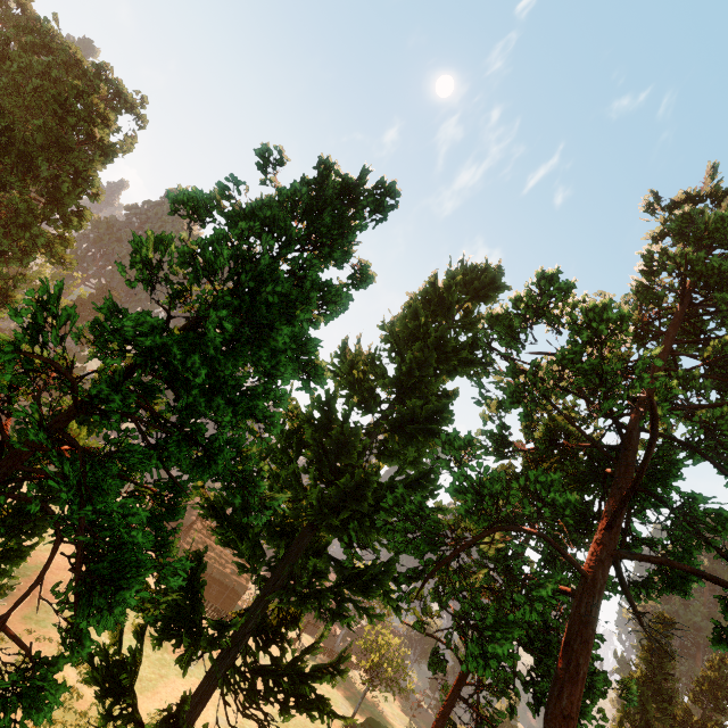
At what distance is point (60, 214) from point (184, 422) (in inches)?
1056

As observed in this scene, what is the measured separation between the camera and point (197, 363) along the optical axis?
20.3ft

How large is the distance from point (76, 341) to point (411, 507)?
10.3m

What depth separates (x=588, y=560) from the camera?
12375 millimetres

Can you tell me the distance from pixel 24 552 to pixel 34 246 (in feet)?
67.7

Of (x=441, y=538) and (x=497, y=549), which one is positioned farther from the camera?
(x=497, y=549)

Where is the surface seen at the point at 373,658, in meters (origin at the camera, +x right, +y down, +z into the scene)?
(1.12, 33.93, 42.00)

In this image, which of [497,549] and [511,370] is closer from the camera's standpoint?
[511,370]

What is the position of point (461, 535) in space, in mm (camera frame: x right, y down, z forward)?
(4897, 8620, 18328)

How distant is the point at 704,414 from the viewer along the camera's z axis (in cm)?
1309

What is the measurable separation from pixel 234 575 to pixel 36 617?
1279 inches

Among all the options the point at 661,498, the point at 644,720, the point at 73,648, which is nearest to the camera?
the point at 73,648

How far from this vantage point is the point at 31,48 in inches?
1219

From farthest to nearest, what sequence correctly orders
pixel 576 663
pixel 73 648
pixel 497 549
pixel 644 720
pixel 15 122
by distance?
pixel 644 720 → pixel 15 122 → pixel 497 549 → pixel 576 663 → pixel 73 648

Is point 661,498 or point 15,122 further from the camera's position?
point 15,122

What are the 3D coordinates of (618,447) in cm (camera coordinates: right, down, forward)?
(1065, 350, 1525)

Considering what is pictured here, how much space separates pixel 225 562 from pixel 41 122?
57.7 m

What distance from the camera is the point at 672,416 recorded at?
1270 cm

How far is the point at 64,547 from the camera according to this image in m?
37.9

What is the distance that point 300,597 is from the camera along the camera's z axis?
12.4 metres

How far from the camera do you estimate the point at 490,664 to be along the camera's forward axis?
31.7 feet

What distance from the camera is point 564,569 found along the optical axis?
729 inches

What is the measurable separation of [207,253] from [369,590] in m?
11.6
